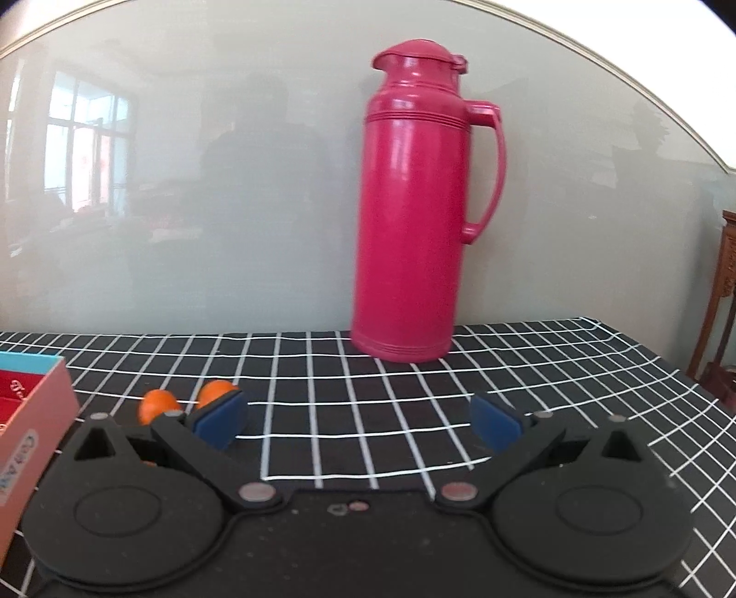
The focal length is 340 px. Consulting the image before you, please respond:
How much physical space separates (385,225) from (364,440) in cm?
22.5

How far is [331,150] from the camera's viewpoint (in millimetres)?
417

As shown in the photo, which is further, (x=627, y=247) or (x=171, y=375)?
(x=627, y=247)

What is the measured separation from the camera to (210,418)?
97 millimetres

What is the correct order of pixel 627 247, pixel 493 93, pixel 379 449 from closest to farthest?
pixel 379 449 < pixel 493 93 < pixel 627 247

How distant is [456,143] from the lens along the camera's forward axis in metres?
0.329

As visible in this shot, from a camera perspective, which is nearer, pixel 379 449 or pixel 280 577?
pixel 280 577

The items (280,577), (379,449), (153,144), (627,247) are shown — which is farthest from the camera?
(627,247)

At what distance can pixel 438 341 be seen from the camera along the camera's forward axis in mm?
402

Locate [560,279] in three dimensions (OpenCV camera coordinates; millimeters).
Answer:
(368, -61, 550)

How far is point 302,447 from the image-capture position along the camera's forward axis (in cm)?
25.3

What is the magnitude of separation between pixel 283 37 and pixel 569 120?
49.2 centimetres

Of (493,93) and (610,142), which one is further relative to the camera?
(610,142)

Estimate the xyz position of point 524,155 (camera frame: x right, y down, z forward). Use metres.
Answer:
(0.265, -0.253, 0.463)

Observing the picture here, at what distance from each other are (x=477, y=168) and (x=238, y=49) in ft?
1.264

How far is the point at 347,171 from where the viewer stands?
0.430m

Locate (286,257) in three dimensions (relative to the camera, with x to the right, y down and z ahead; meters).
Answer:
(-0.099, -0.075, 0.453)

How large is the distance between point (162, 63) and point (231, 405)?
494 millimetres

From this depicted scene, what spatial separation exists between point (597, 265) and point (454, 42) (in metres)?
0.490

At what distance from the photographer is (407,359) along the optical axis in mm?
393

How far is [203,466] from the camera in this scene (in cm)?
6.2

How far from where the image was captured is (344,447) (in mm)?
256

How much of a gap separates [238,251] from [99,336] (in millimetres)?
247
